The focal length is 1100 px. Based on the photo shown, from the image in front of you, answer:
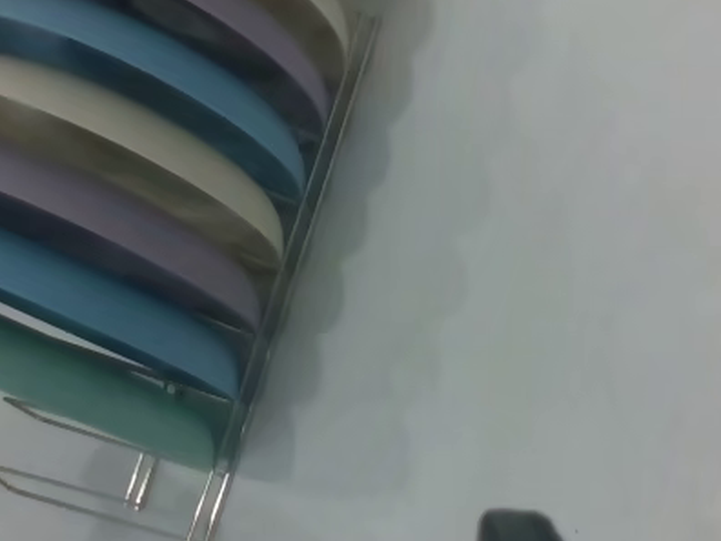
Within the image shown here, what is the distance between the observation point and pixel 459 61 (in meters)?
0.545

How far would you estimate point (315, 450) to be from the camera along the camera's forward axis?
516mm

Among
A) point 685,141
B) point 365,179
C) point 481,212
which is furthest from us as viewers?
point 365,179

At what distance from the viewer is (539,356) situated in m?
0.425

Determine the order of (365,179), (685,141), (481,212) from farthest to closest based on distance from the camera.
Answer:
(365,179), (481,212), (685,141)

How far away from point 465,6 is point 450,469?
24.3 centimetres

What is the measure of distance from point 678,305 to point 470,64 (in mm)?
196

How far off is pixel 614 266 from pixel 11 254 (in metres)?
0.236

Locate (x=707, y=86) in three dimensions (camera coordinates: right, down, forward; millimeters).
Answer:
(124, -66, 414)

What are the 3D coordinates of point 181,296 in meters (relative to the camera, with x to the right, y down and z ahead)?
(-0.082, 0.012, 0.504)

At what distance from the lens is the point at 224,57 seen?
19.32 inches

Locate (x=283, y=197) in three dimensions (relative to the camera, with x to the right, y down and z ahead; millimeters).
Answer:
(-39, -36, 553)

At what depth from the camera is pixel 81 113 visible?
0.435 m

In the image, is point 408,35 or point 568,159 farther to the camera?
point 408,35

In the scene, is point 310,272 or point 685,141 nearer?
point 685,141

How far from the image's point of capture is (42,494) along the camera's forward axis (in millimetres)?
743

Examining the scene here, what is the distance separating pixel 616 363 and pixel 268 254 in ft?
0.639

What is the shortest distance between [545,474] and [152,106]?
22.0 centimetres

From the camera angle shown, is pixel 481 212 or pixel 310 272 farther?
pixel 310 272

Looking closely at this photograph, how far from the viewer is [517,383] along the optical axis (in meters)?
0.428

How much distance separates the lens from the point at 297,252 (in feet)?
1.950

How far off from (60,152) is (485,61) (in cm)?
20.1

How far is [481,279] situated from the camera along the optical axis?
46.8 cm
